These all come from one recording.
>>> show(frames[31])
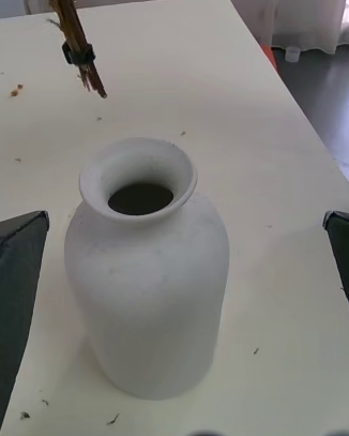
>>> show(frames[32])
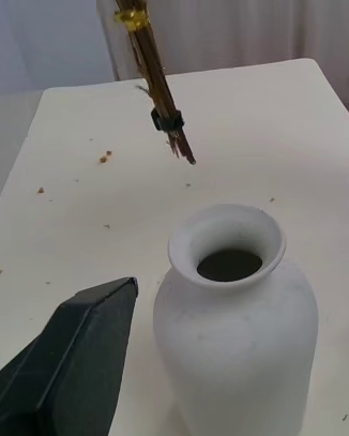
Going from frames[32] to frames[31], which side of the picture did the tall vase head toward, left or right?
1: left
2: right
1
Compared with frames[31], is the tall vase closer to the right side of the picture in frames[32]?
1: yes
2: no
1
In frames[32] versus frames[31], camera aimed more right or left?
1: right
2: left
2
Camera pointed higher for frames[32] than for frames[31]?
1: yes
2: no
1
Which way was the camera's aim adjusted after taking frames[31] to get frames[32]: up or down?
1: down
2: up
2
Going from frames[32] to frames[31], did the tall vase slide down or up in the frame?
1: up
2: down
1
